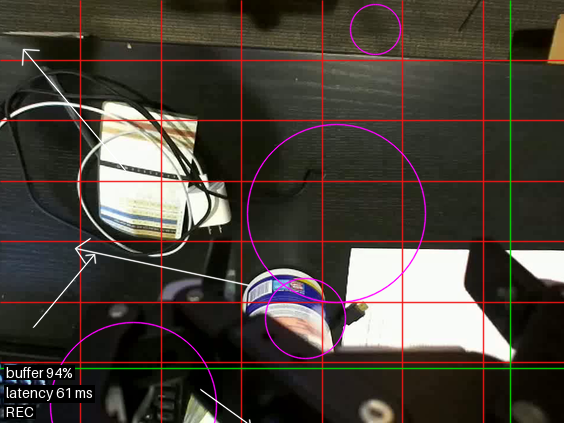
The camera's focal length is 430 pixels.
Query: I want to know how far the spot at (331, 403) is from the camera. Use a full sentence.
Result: The distance between the lens and the spot at (331, 403) is 0.071 meters.
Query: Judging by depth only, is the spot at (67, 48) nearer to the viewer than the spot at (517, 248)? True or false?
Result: true
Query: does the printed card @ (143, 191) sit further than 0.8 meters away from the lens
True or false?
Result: false
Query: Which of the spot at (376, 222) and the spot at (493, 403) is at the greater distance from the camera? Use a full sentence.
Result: Depth comparison of the spot at (376, 222) and the spot at (493, 403): the farther is the spot at (376, 222).
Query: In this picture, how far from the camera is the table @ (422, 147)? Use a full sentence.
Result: The distance between the lens and the table @ (422, 147) is 0.482 meters.
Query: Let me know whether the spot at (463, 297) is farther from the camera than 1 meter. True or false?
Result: false
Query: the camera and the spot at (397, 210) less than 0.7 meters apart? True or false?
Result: true
